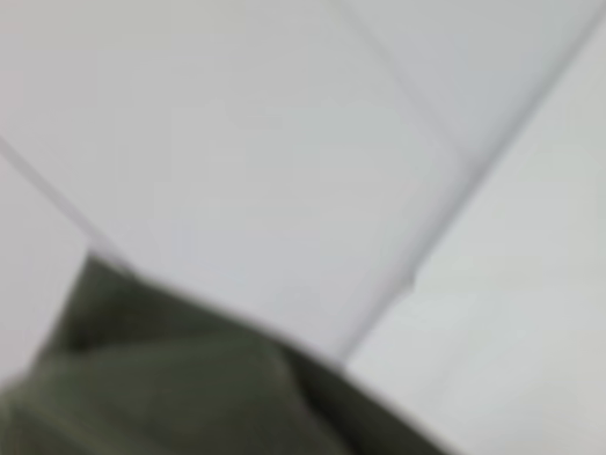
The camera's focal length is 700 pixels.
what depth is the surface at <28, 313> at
72.7 centimeters
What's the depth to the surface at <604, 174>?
66.2 centimeters
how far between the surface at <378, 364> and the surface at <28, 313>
36.5 centimeters
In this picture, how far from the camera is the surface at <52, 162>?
74.3 centimeters
